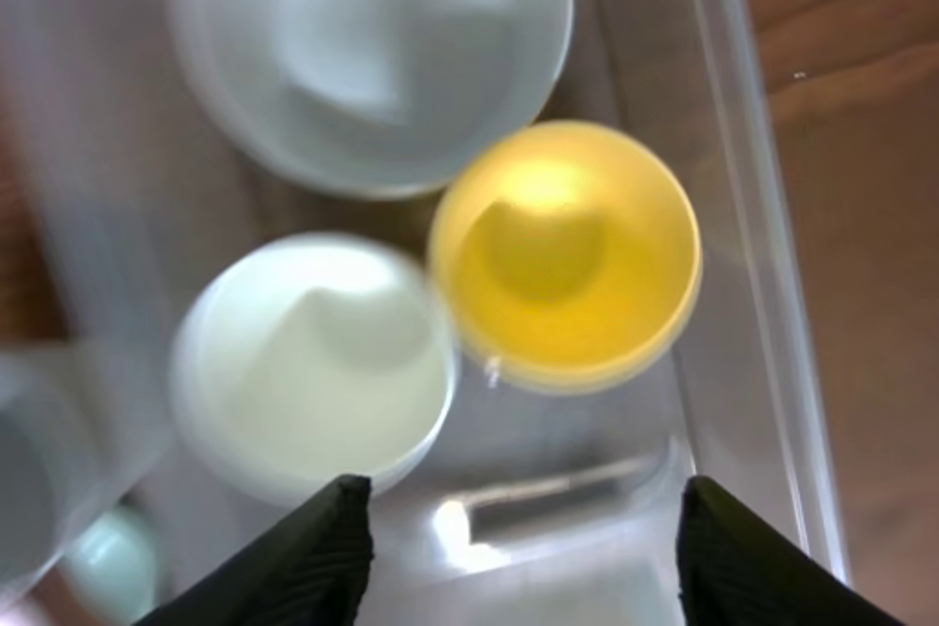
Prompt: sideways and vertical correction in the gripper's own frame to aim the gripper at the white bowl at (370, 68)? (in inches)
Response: Move 2.2 in left and 2.0 in up.

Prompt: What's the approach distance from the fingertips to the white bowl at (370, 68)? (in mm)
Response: I'd say 180 mm.

